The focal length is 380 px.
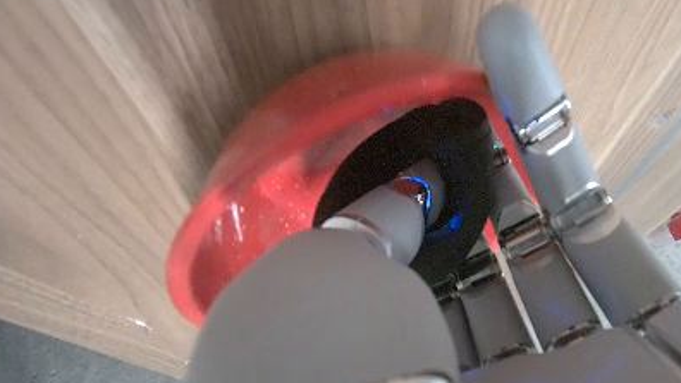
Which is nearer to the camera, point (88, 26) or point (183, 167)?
point (88, 26)

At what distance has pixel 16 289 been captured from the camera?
198mm

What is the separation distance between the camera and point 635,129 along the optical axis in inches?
10.70

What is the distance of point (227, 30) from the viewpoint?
0.136m

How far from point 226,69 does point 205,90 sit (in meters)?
0.010

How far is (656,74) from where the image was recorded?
22.4cm

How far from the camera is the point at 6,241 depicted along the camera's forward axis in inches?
6.90

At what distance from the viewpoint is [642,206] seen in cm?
45.3

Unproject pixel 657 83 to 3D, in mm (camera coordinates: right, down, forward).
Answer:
(213, -70, 232)

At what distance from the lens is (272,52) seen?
145mm

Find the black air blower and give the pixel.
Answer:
(408,188)

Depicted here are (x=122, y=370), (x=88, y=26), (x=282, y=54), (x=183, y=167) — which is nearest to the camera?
(x=88, y=26)

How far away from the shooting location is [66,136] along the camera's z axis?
0.489 feet

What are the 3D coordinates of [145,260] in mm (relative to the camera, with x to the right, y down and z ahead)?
(-93, 33, 210)

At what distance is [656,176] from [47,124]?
1.623ft

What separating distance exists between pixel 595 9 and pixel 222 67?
162 mm

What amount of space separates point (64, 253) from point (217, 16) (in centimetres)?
12.3
